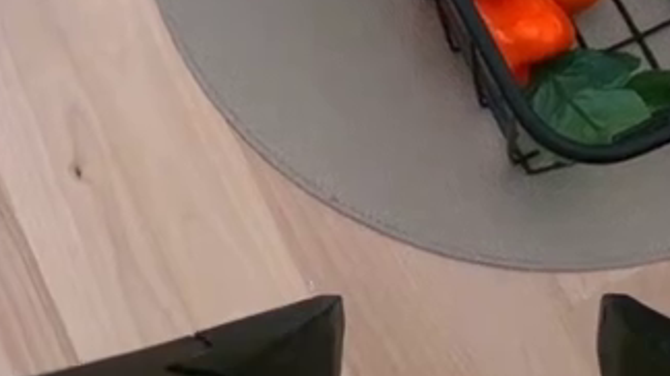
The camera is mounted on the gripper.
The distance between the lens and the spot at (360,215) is 28.4 cm.
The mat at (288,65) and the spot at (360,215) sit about 7.5 cm from each other.
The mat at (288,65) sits 30.1 cm from the camera.
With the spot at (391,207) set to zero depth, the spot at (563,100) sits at -3.7 cm.
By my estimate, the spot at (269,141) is 29.3 cm from the camera.
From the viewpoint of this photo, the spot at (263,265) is 28.3 cm away.
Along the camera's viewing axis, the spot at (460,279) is 27.7 cm out.
